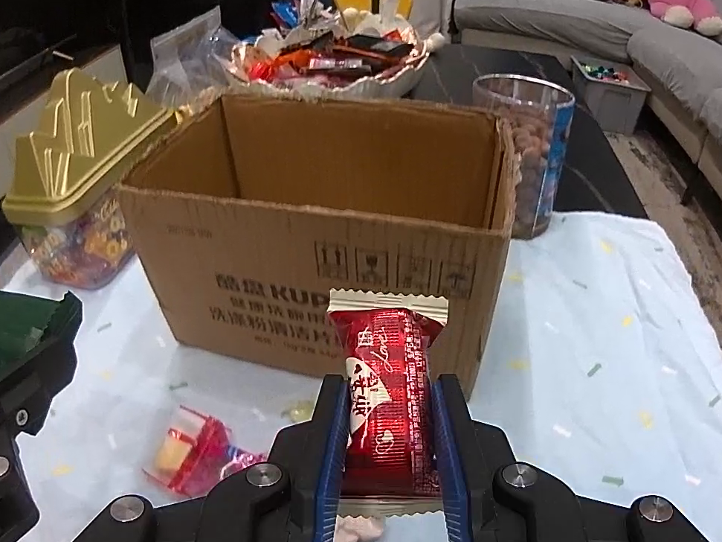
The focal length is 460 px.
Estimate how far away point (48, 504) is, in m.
0.223
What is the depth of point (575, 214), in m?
0.476
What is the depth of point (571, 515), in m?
0.061
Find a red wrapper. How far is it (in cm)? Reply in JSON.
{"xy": [384, 331], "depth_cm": 12.0}
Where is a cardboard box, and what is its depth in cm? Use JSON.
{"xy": [227, 267], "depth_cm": 25.9}
